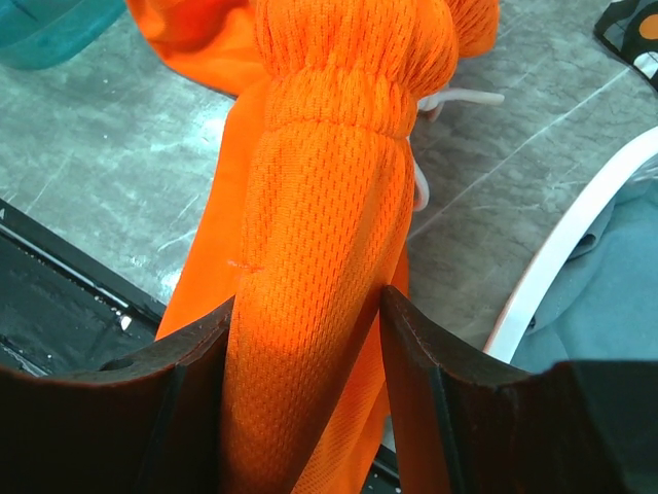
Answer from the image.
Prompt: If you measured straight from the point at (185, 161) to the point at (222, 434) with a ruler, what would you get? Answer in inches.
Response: I'd say 9.6 inches.

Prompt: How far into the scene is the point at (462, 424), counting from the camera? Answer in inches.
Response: Close to 2.1 inches.

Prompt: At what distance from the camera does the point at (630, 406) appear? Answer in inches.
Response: About 1.2 inches.

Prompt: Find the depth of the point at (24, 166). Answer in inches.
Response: About 12.0 inches.

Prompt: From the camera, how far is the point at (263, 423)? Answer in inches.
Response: Roughly 4.1 inches.

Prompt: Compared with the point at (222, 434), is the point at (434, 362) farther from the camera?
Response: No.

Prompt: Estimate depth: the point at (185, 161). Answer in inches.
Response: Somewhere near 11.7 inches.

